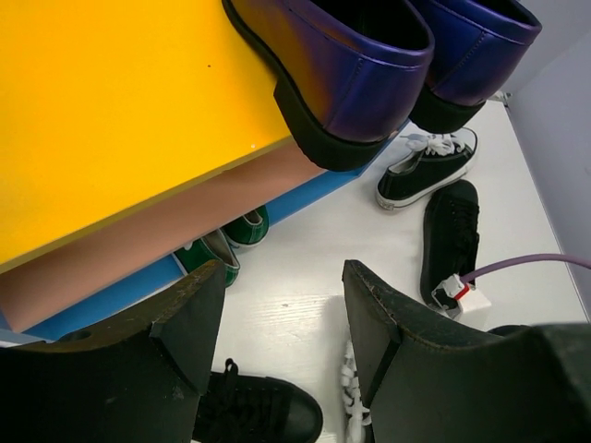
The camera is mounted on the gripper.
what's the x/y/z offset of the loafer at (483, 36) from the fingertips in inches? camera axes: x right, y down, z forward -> (5.5, -6.1, 4.3)
